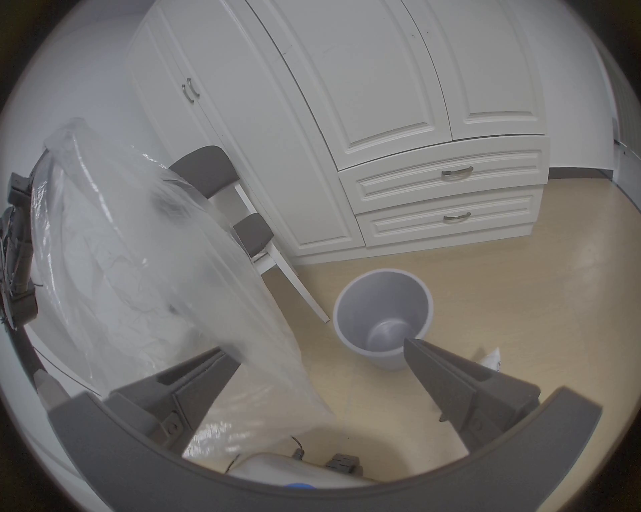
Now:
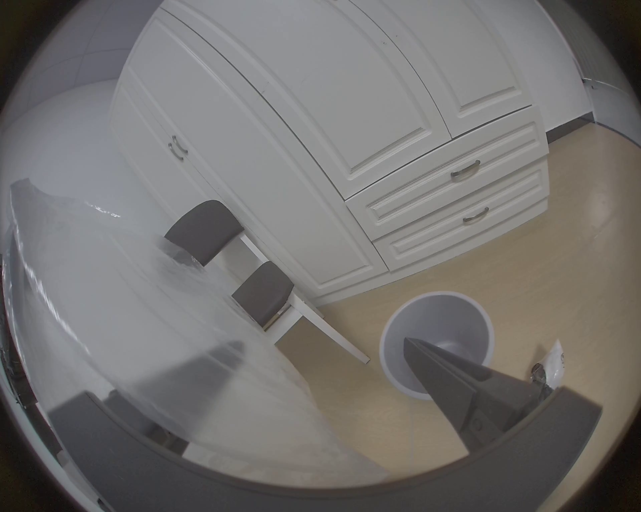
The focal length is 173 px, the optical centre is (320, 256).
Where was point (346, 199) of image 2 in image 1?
[339, 170]
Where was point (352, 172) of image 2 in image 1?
[350, 146]
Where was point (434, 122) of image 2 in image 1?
[439, 120]
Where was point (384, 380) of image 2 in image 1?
[337, 339]
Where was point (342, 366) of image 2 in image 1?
[304, 321]
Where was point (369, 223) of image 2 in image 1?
[355, 197]
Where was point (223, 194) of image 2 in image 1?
[226, 142]
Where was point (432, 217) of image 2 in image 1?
[415, 207]
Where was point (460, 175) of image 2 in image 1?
[451, 176]
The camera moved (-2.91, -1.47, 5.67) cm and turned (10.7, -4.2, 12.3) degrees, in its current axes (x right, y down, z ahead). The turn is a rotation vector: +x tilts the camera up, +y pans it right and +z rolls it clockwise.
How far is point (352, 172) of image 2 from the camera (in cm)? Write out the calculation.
In image 1: (350, 146)
Lens distortion: too large to triangulate
Depth by eye: about 50.8 cm
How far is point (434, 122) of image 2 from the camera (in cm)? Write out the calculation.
In image 1: (439, 120)
Lens distortion: too large to triangulate
Depth by eye: about 35.9 cm
